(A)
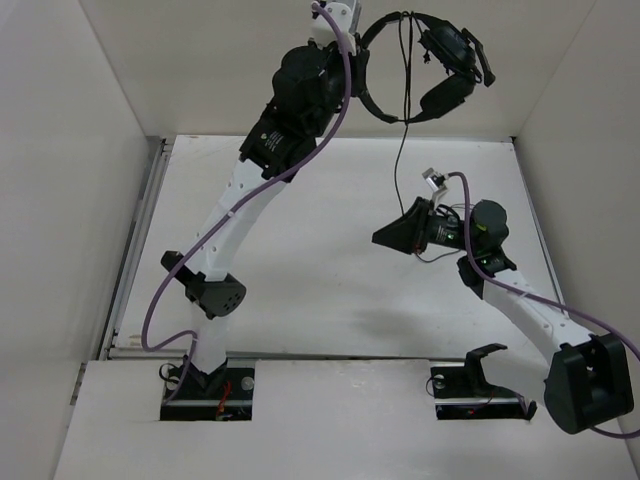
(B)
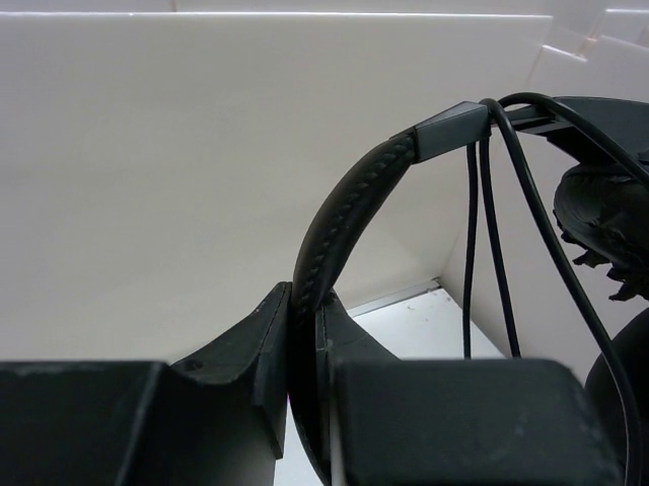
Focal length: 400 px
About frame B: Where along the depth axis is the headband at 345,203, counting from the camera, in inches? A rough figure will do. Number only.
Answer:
5
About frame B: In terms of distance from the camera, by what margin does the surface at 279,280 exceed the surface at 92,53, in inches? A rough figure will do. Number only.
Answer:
13
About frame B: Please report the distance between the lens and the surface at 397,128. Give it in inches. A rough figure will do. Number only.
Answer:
23
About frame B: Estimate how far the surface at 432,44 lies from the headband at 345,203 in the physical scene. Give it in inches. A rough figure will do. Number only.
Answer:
19
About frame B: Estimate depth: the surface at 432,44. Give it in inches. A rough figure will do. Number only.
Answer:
20
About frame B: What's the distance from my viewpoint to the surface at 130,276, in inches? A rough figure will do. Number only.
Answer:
21
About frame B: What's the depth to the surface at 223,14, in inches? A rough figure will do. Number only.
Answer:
15
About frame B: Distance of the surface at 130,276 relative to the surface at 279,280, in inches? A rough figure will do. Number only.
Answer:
9
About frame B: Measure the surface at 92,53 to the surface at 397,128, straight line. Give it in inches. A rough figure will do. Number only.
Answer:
15
